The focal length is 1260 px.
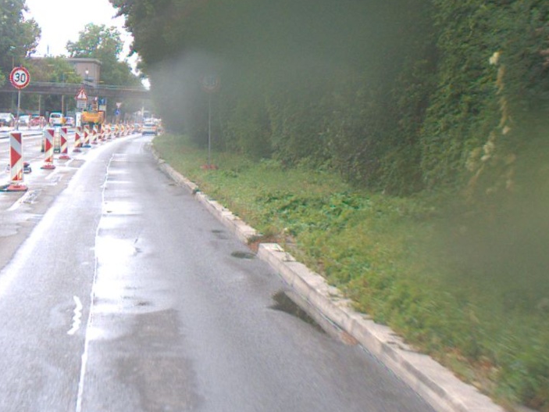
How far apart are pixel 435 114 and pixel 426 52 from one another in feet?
3.55

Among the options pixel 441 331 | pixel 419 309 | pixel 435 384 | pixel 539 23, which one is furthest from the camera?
pixel 539 23

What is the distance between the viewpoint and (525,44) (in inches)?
672

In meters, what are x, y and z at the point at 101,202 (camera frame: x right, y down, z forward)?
(-3.31, -0.06, 24.18)

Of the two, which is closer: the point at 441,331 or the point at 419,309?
the point at 441,331

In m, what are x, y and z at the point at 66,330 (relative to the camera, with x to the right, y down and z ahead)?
(-1.53, 0.87, 9.24)

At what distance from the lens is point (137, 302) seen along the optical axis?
35.6ft

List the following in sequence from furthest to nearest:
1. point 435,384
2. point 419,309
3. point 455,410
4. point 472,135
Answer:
1. point 472,135
2. point 419,309
3. point 435,384
4. point 455,410

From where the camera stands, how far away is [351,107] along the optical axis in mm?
23873

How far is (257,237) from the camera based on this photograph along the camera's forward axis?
16.6 metres

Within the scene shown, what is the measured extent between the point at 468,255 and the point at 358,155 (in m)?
13.1

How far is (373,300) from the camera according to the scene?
9.83m

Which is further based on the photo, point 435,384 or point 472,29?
point 472,29

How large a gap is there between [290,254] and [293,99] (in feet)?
78.1

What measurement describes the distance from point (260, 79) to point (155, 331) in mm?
33854

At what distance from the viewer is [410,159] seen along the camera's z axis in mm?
22496

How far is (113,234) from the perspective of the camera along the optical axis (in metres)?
17.4

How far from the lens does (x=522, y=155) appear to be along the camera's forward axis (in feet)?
52.5

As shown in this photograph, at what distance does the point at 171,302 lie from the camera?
1099cm

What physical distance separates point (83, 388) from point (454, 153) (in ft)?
40.6

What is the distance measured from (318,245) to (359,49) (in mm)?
8006

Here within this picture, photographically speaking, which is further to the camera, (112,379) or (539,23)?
(539,23)

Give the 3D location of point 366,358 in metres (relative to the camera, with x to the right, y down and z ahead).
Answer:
(0.59, 0.94, 8.43)
